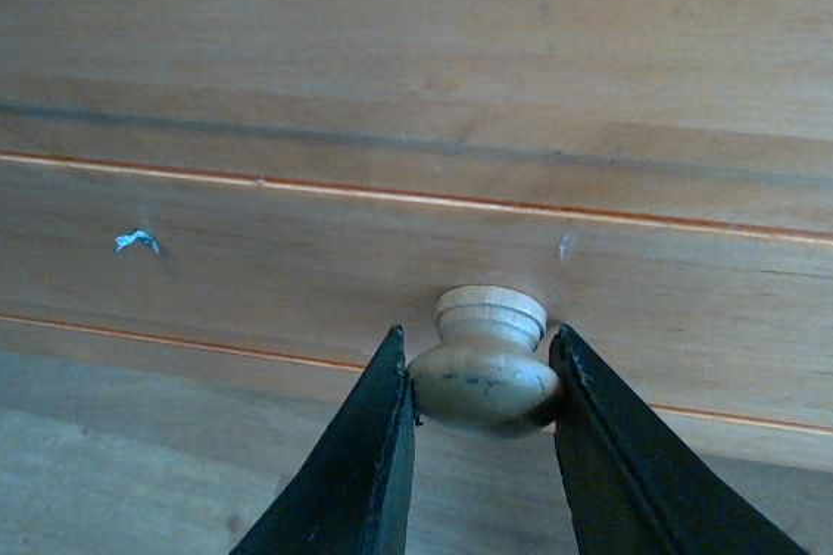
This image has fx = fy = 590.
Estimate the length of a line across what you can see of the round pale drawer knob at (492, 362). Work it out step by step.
Actual size ≈ 2.3 cm
Opposite edges: (463, 431), (523, 293)
Size in the image = sqrt((523 - 463)^2 + (431 - 293)^2) = 150 px
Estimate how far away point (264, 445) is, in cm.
40.7
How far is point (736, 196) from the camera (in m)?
0.068
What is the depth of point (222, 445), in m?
0.407
